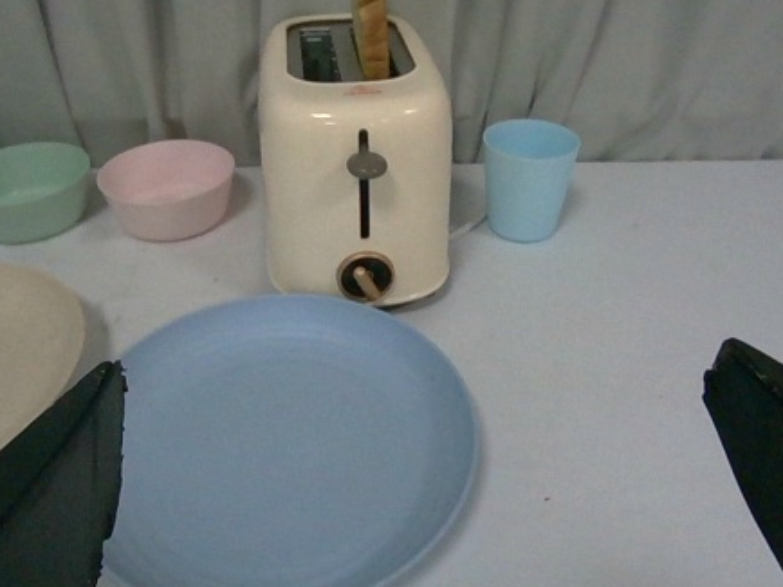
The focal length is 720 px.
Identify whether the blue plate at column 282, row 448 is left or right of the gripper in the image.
left

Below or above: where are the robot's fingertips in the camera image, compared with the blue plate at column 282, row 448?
above

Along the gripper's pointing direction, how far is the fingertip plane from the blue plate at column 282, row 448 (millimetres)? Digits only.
213

